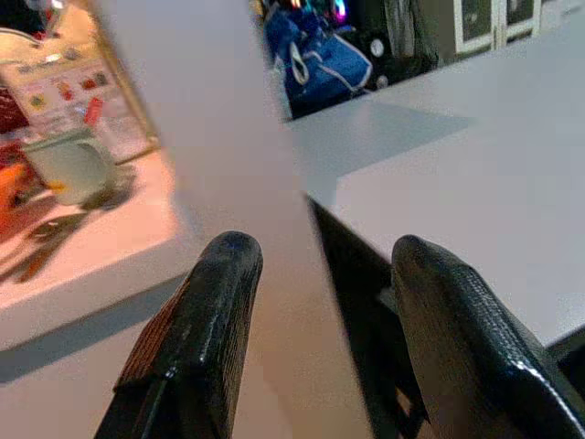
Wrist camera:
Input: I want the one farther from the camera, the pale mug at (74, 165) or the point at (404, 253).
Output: The pale mug at (74, 165) is further.
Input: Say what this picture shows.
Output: Two dark gripper fingers are seen in front of white surfaces, with a pale mug and other items on the left and a blue bag-like item in the background.
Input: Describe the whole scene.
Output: The view is tilted, with two shiny black gripper fingers reaching up from the bottom edge and a dark gap between pale surfaces behind them. On the left, a pale mug and spoon-like utensils sit on a pinkish-lit surface, near a framed sheet with small colorful pictures. A bright blue item with white trim and some dark clutter are at the top, near a white-framed cabinet or window.
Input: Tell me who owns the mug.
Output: Can't tell from the photo.
